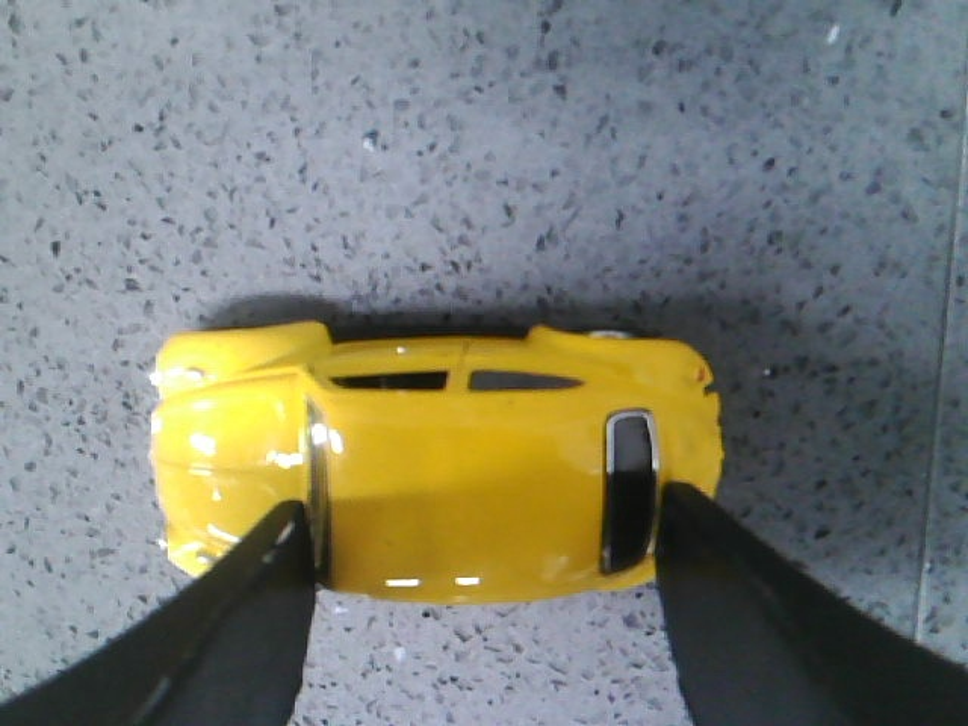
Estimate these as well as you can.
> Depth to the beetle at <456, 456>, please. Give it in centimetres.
Roughly 11.0 cm
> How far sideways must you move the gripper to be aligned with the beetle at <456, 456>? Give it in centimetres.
Left: 0.6 cm
